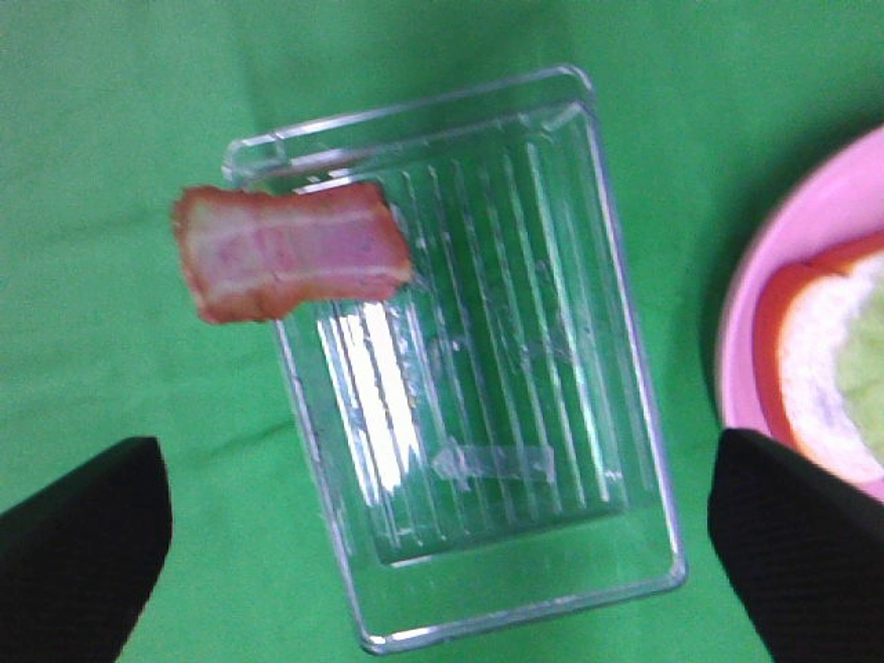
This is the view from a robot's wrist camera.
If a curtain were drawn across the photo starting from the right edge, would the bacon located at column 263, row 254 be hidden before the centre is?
no
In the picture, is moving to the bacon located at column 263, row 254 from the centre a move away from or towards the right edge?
away from
